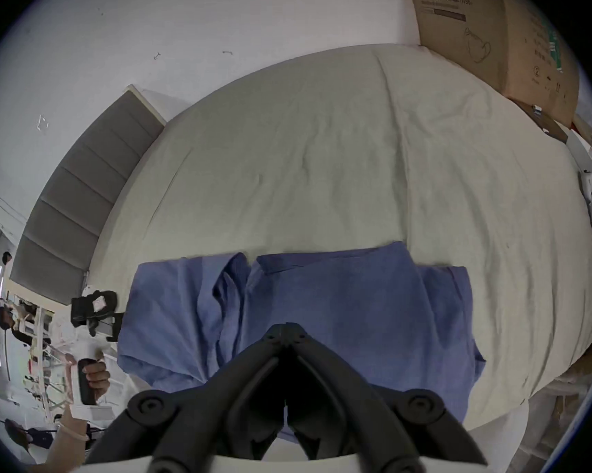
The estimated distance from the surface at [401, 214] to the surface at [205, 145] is 458mm.
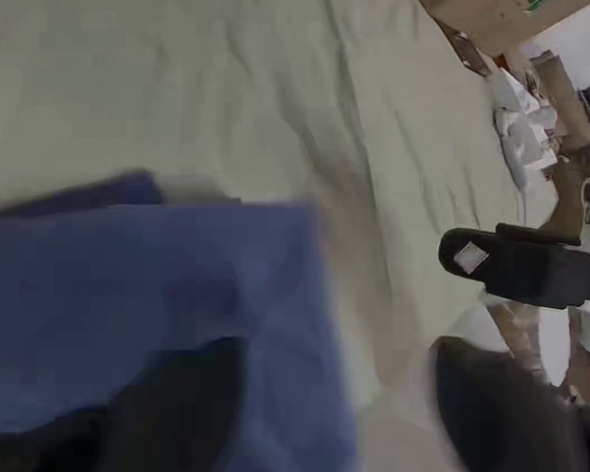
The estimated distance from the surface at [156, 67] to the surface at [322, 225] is 168mm.
